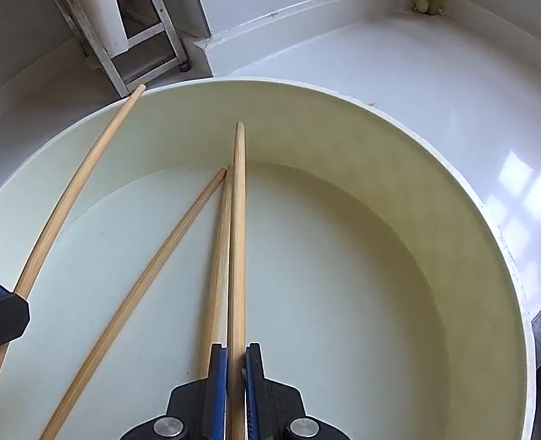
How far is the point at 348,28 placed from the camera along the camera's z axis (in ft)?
1.210

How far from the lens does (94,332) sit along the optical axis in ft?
0.571

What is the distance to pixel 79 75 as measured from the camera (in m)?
0.419

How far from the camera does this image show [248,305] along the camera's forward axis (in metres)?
0.173

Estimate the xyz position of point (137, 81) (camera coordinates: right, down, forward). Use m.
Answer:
(-0.131, -0.146, 0.333)

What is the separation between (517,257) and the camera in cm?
19.3

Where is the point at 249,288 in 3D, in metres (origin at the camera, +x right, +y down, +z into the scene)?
(-0.010, 0.034, 0.178)

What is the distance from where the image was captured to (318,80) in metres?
0.313

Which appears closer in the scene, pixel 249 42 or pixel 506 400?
pixel 506 400

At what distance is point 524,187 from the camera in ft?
0.728

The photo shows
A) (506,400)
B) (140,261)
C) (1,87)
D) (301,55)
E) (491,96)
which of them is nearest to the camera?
(506,400)

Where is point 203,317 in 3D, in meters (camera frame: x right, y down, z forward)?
(-0.033, 0.048, 0.172)

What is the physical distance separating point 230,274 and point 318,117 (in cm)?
9.5

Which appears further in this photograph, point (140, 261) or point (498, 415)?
point (140, 261)

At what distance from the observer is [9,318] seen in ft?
0.350

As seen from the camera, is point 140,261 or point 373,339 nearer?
point 373,339

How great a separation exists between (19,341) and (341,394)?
0.637ft

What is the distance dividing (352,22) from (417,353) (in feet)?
1.219

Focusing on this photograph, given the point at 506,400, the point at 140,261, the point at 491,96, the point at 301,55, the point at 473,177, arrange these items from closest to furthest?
the point at 506,400 → the point at 140,261 → the point at 473,177 → the point at 491,96 → the point at 301,55

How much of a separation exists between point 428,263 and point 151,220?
15.9 centimetres

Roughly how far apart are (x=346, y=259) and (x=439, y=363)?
7.0cm

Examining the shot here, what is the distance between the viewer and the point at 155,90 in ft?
0.632

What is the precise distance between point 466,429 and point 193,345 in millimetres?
132
